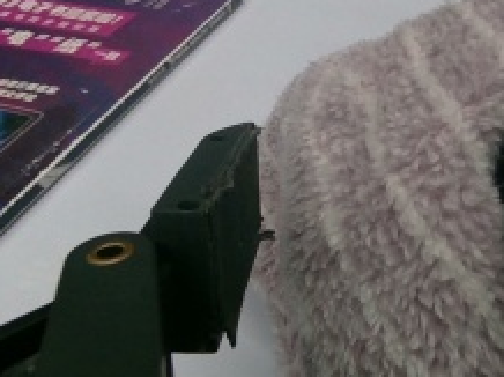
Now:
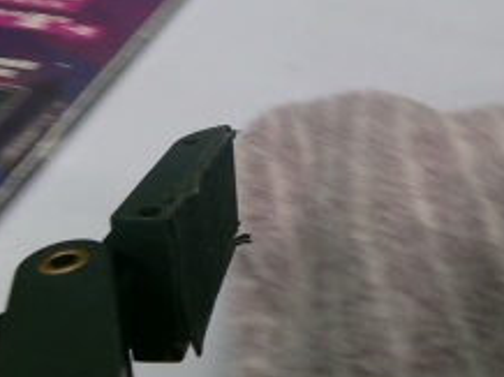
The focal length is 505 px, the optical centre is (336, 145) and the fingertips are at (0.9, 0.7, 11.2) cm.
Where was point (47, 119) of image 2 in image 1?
[54, 145]
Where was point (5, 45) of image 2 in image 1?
[38, 69]
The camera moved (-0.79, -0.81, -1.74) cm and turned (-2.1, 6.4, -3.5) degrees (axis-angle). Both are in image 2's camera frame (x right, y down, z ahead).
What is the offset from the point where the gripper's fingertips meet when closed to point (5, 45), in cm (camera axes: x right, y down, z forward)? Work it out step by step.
Same point in image 1: (38, 69)
Lens distortion: small
Without the rotation = (38, 69) rotated by (2.1, -6.4, 3.5) degrees = (-40, 22)
Disparity in x = -40 − 5 = -45 px
Pixels from centre = -40 − 336 = -376 px
Depth = (focal length × move right − pixels from centre × move ahead) / disparity = (505 × (-0.79) − (-376) × (-1.74)) / (-45) = (-398.95 − 654.24) / (-45) = -1053.19 / (-45) = 23.4 cm
Right of the camera ≈ -15.5 cm
Down from the camera ≈ -4.7 cm
From the fingertips = (right, down, depth) − fingertips = (-15.5, -4.7, 23.4) − (0.9, 0.7, 11.2) = (-16.4, -5.4, 12.2) cm
Between the fingers? no
